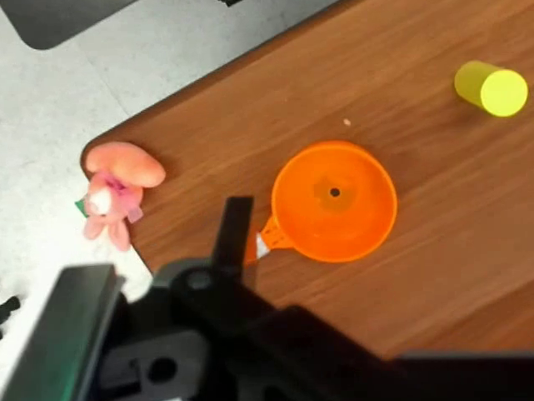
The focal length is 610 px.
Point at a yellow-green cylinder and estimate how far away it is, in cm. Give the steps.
Position in the image: (490, 85)
Opposite edges: (480, 107), (501, 67)
Apparent size = √((501 − 480)² + (107 − 67)²) = 45 px
Real size ≈ 2.8 cm
Distance = focal length × real size ÷ apparent size = 610 × 2.8 ÷ 45 = 38.0 cm
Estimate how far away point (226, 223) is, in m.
0.137
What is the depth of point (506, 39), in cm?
44.1
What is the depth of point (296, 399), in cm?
8.5
